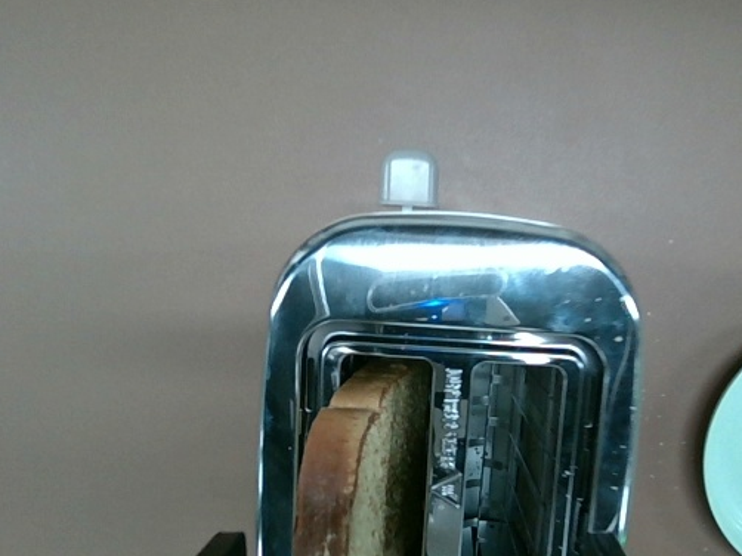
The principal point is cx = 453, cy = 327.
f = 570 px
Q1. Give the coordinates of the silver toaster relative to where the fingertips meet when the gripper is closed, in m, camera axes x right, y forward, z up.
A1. 0.035, 0.054, 0.067

